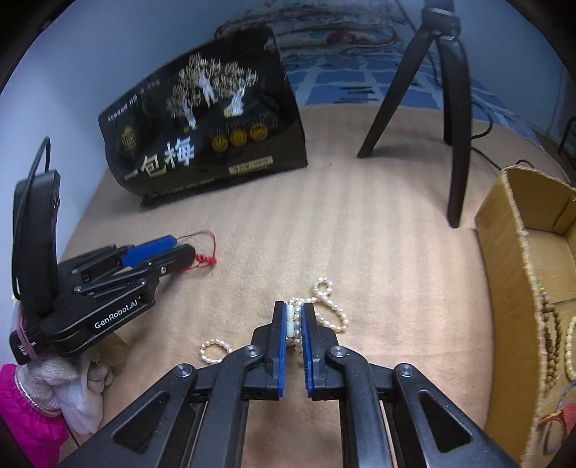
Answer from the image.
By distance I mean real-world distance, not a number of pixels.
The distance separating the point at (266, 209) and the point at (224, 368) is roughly 153 mm.
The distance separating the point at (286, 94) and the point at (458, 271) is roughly 199 mm.
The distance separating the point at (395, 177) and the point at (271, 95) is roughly 137 mm.
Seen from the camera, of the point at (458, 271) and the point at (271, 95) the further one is the point at (271, 95).
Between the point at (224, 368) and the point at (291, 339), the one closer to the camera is the point at (224, 368).
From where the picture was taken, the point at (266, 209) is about 200 mm away.
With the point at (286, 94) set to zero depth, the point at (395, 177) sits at 29 mm.
